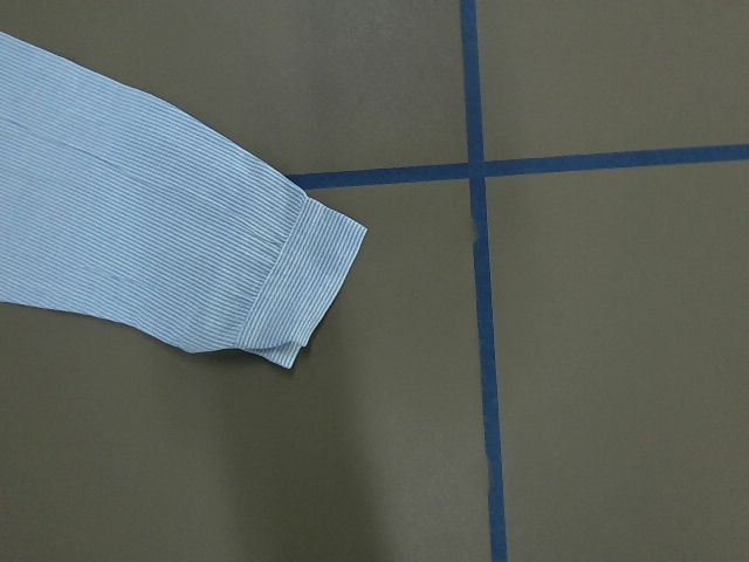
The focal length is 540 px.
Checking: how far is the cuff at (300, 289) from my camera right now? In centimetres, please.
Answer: Approximately 34.3 cm.
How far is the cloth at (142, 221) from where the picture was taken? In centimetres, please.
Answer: It's roughly 35.2 cm from the lens.
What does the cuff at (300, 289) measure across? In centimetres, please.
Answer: I'd put it at 4.3 cm.
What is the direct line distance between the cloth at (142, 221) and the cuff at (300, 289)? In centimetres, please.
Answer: Around 11.3 cm.
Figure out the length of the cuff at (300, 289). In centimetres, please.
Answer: 10.2 cm, roughly.
